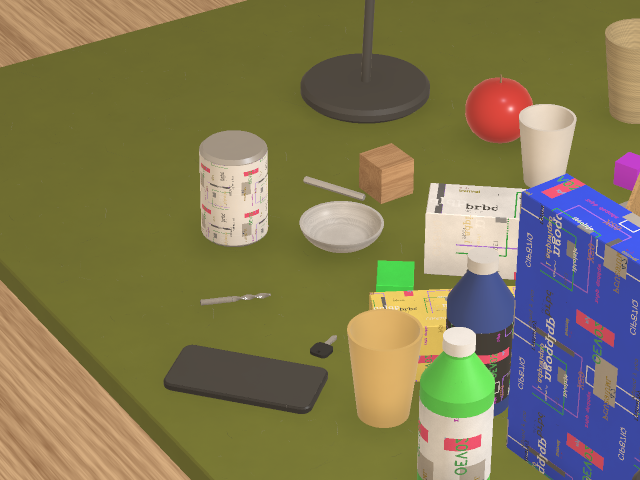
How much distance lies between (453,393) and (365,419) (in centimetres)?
18.3

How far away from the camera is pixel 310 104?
2.750m

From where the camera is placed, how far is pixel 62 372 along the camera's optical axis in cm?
385.3

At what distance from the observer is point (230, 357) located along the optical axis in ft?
7.528

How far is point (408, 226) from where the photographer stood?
2.527 m

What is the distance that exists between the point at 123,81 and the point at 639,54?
638 mm

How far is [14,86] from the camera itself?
9.200 feet

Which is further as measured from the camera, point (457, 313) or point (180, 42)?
point (180, 42)

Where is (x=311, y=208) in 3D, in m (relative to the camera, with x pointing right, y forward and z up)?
(-0.009, 2.511, 0.035)

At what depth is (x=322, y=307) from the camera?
2388 millimetres

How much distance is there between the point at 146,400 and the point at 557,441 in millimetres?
416

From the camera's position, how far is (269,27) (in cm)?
294.5

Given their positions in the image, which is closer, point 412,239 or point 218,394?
point 218,394

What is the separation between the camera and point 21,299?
8.010 feet

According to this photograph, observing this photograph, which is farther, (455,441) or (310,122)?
(310,122)

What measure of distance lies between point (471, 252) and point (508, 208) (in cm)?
25.7

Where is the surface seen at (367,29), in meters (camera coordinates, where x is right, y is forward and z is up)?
(0.058, 2.752, 0.255)
